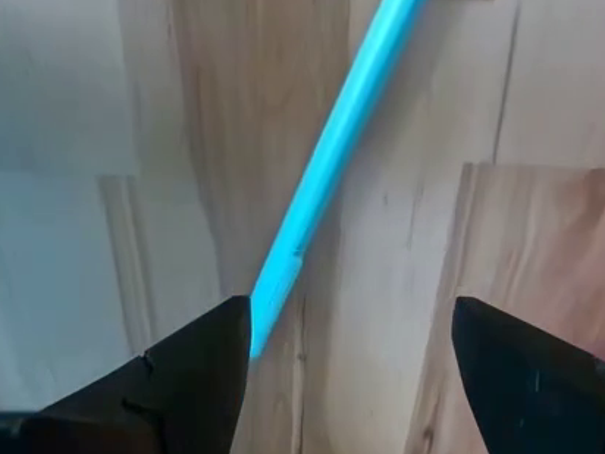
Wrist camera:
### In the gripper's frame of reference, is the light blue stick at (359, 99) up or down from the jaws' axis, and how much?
You'd move 48 mm up.

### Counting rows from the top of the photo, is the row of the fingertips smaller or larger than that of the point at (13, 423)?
The row number is smaller for the fingertips.

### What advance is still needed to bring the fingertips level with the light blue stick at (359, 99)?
Roughly 24 mm ahead of the tips.

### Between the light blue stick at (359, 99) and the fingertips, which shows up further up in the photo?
The light blue stick at (359, 99) is further up in the photo.

